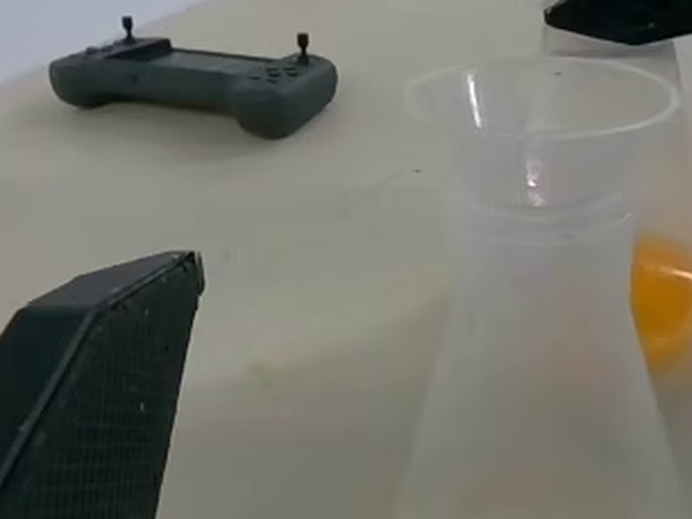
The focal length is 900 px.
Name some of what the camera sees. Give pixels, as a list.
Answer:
- bottle (536, 434)

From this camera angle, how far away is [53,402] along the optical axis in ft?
0.220

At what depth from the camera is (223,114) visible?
629 millimetres

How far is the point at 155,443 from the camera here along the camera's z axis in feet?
0.283

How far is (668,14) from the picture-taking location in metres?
0.279

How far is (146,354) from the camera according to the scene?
0.085 metres
